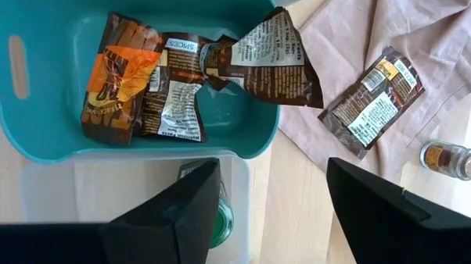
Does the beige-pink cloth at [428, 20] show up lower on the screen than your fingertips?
no

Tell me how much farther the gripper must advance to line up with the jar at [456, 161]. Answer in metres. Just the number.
0.174

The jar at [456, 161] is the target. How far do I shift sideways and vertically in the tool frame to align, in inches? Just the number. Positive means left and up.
(-9.3, -3.6)

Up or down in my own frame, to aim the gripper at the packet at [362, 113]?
down

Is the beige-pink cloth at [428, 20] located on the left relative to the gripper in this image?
no

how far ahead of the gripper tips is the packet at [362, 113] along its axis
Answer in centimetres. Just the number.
20.1

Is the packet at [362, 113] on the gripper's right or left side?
right

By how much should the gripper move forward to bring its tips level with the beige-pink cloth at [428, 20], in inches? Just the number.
8.7

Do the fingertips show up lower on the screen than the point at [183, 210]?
no

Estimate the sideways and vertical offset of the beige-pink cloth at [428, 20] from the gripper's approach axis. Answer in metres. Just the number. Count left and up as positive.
(-0.195, 0.068)

